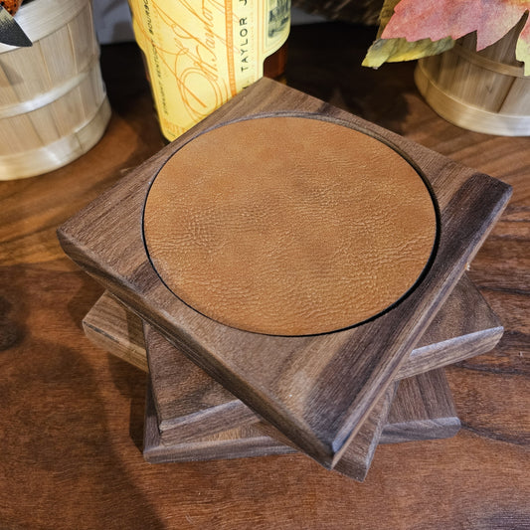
narrower than 6 inches, the wooden coaster at (292, 365)? Answer: Yes.
Would the walnut coaster at (292, 349) go between two walls 2.5 inches apart? Answer: No.
The walnut coaster at (292, 349) from the round leather insert at (289, 226), distance? Answer in inches. A rough figure will do. Answer: 2
Compare the depth of the wooden coaster at (292, 365) and the round leather insert; which is closer to the camera? Answer: wooden coaster
How far is the walnut coaster at (292, 349) from me, looking through this camera? Answer in inches. A rough figure will do. Answer: 9
Exceeds 8.9 inches in width: the round leather insert? Answer: No.
